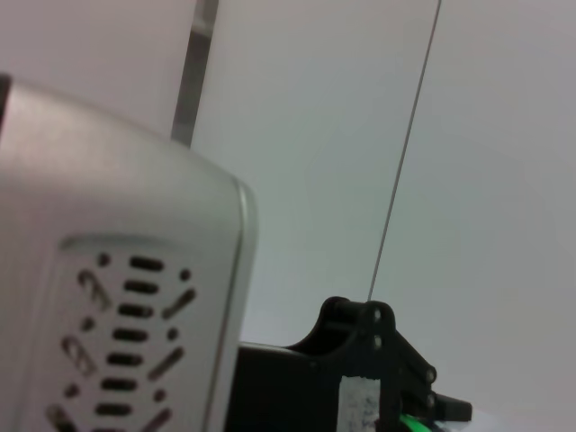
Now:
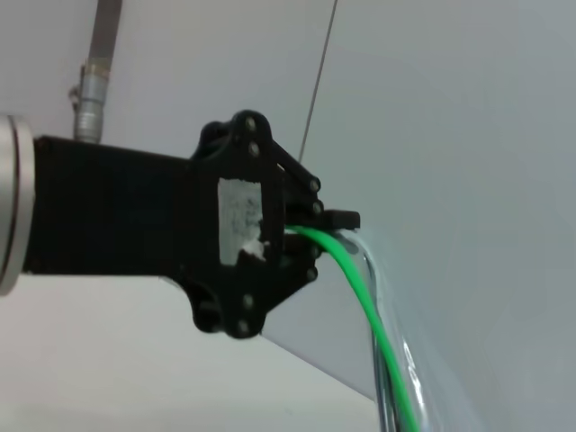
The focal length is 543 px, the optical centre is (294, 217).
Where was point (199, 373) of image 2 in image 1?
out of view
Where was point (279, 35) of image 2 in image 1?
[359, 108]
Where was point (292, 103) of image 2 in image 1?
[372, 176]
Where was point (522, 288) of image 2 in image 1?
out of view
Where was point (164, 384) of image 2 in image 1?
out of view
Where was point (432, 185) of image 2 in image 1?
[528, 267]
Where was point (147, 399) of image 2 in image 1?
out of view
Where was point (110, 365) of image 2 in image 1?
out of view
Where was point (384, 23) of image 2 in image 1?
[470, 98]
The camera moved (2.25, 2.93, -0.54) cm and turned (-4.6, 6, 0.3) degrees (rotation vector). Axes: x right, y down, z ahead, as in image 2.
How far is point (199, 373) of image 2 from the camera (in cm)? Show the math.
Same point in image 1: out of view, so can't triangulate
Depth by eye ≈ 48.0 cm
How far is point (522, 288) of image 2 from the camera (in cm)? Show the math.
Same point in image 1: out of view, so can't triangulate
Depth by eye ≈ 40.3 cm
